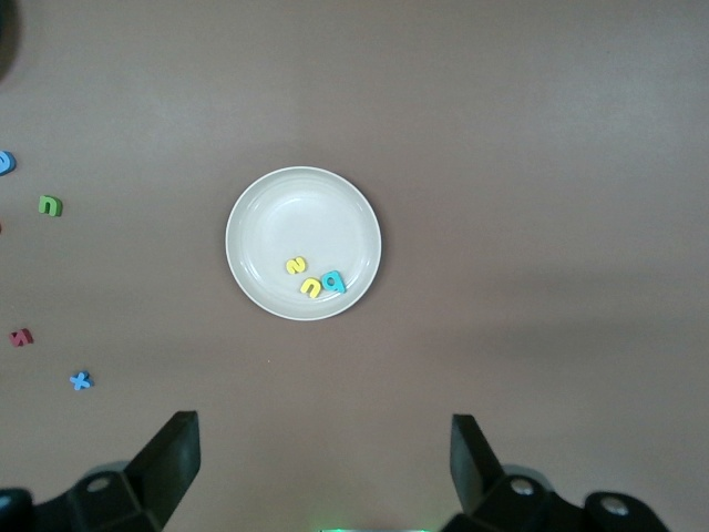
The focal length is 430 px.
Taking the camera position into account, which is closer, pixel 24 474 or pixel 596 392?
pixel 596 392

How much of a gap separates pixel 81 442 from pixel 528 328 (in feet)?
2.24

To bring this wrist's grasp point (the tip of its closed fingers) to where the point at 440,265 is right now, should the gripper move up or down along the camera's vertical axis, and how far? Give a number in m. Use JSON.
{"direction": "up", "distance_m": 0.063}

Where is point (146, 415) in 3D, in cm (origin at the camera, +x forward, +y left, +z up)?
(63.4, 31.4, -22.0)

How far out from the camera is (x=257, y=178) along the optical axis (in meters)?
0.56

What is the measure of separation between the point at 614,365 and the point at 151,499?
630mm

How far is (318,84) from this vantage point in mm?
529

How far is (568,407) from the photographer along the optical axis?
1.978 ft

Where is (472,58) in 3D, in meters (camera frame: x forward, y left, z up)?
(0.515, -0.139, 0.253)

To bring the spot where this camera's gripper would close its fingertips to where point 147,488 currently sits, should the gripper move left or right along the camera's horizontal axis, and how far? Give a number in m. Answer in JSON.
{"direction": "left", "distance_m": 0.045}

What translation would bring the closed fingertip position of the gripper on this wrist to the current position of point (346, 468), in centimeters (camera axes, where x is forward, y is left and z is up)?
(47.4, 0.6, -24.0)

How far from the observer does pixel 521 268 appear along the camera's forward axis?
22.27 inches

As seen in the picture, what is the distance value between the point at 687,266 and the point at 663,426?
0.23m

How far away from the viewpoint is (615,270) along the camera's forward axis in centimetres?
56.1

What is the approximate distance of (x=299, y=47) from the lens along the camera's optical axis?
0.52 m

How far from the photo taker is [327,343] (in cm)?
59.8

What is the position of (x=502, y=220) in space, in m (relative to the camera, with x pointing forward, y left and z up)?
(0.554, -0.188, 0.062)

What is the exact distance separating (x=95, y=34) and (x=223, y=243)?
29.8 cm

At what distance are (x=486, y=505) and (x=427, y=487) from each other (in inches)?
23.98

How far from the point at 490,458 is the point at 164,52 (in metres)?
0.59

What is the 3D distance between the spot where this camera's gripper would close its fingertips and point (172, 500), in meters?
0.06

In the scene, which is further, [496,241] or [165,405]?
[165,405]

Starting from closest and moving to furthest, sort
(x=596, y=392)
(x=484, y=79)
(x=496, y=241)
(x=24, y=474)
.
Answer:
(x=484, y=79) → (x=496, y=241) → (x=596, y=392) → (x=24, y=474)

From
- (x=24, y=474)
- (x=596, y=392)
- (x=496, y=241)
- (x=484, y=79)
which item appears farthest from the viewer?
(x=24, y=474)

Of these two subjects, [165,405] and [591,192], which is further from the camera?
[165,405]

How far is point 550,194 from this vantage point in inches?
21.44

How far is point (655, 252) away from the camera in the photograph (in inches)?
21.81
